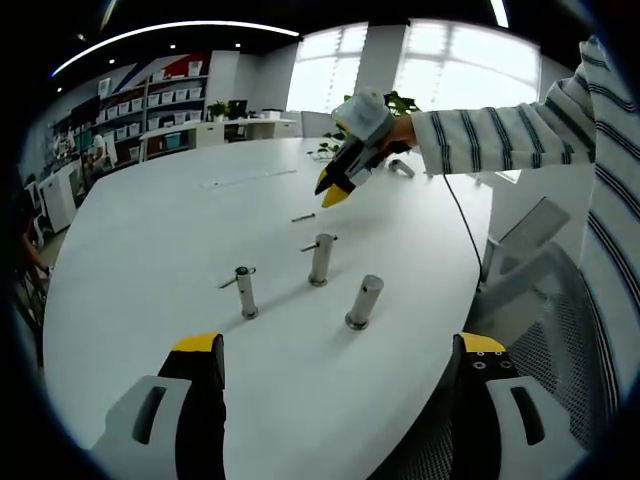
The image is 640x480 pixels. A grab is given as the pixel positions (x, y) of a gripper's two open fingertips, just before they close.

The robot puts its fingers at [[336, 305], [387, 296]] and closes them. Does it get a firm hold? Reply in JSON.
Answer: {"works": true}

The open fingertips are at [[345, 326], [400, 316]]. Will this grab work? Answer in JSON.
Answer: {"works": false, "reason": "slips"}

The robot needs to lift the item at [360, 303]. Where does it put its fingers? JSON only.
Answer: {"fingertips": [[353, 289], [377, 317]]}

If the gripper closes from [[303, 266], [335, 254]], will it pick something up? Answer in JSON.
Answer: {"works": true}

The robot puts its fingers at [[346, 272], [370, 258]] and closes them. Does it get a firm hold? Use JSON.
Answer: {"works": false, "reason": "misses"}

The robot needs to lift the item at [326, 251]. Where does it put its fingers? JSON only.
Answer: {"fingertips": [[299, 256], [337, 263]]}

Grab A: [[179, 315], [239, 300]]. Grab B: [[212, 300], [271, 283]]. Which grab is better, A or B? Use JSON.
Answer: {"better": "B", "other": "finger_hits_object"}

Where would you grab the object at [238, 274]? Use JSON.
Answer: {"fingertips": [[218, 307], [265, 280]]}

